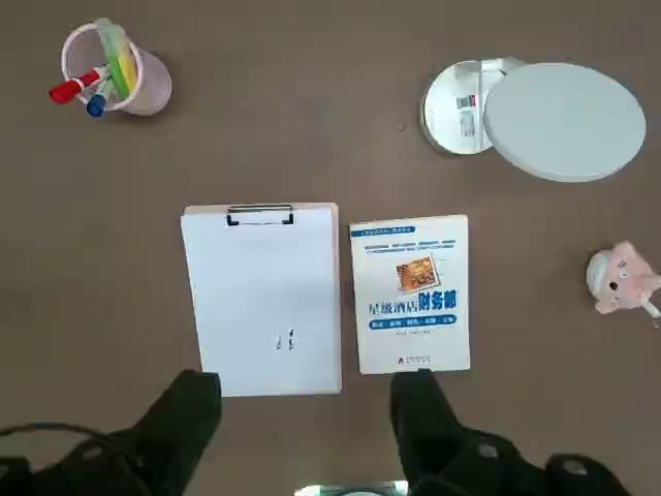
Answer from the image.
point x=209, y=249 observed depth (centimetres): 58.5
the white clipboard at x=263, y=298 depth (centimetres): 60.5
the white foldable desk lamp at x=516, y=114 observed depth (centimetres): 32.7
